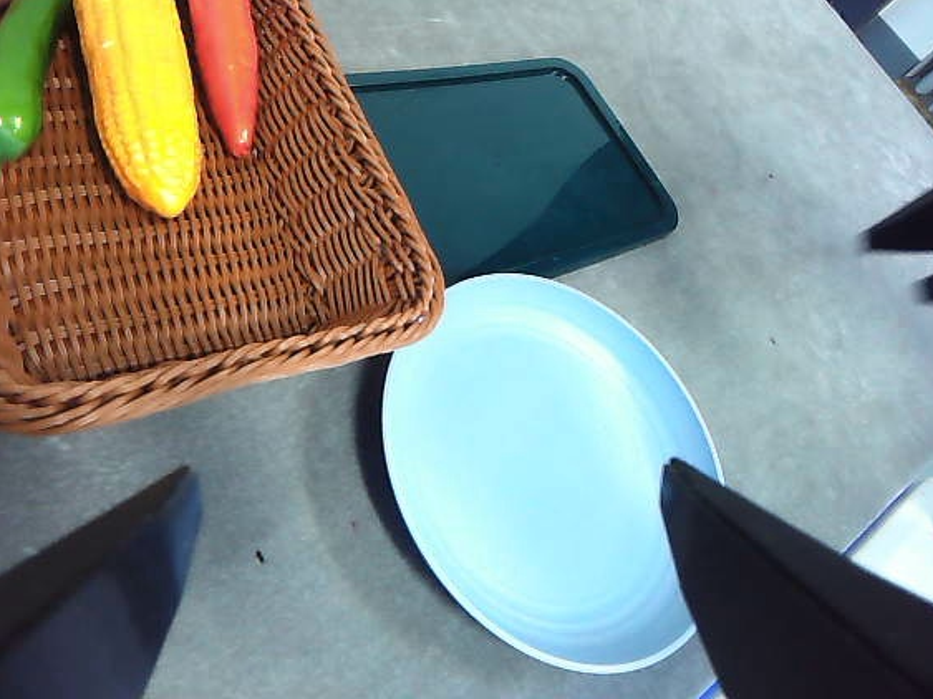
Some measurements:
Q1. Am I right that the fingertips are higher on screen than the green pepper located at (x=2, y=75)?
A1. Nope.

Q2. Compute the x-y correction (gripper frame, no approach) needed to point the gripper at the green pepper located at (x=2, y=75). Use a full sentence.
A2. The gripper should go 18.2 centimeters to the left and 4.9 centimeters up.

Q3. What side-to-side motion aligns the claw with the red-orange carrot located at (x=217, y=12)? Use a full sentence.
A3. For the fingers to line up with the red-orange carrot located at (x=217, y=12), the hand should shift 10.9 centimeters to the left.

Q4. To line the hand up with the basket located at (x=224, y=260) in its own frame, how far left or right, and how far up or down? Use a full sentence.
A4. The gripper should go 10.0 centimeters to the left and 3.6 centimeters down.

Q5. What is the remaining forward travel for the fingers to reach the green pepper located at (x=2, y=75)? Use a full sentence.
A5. Along where the gripper points, the separation between its tips and the green pepper located at (x=2, y=75) is 22.6 centimeters.

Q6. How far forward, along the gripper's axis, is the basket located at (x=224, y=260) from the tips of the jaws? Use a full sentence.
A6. Only counting the approach direction, the basket located at (x=224, y=260) is forward of the fingertip plane by 23.6 centimeters.

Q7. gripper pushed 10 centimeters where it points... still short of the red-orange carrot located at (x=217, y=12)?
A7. Yep

